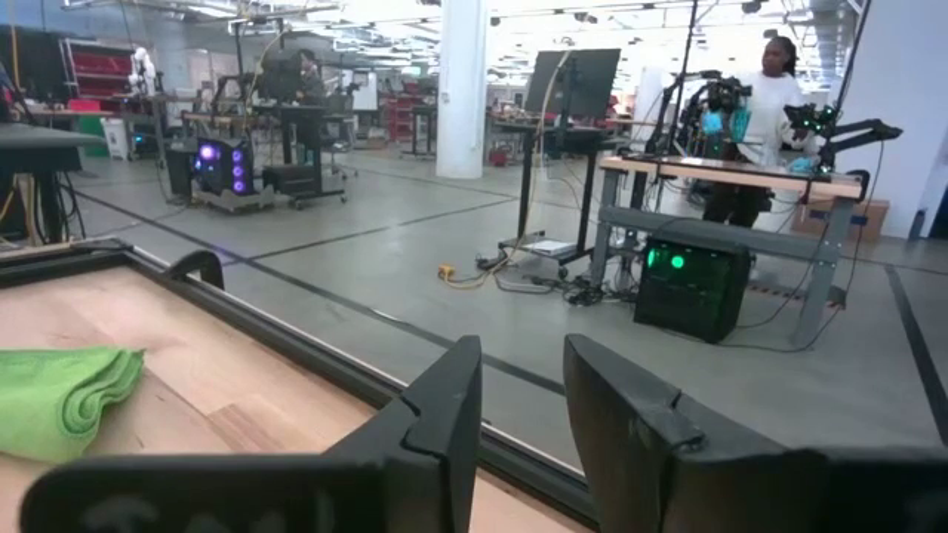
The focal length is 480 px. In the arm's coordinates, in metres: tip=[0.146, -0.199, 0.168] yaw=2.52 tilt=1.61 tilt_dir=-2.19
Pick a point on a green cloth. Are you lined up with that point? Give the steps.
Green cloth: at (64, 384)
Where the gripper would land, going straight down: below the picture
Error right in the picture ≈ -0.297 m
Error up in the picture ≈ 0.208 m
Picture right, in the arm's axes = (cos(yaw), sin(yaw)) = (cos(2.52), sin(2.52)) = (-0.813, 0.582)
Picture up, in the arm's axes = (-sin(yaw), cos(yaw)) = (-0.582, -0.813)
Move = error right × picture right + error up × picture up = -0.297 × (-0.813, 0.582) + 0.208 × (-0.582, -0.813) = (0.120, -0.342) m
Goal = tip + move = (0.146, -0.199) + (0.120, -0.342) = (0.266, -0.541) m
Length of the move = √(0.120² + (-0.342)²) = 0.362 m
Lined up (within 0.02 m)? 0.362 ≥ 0.02, so no
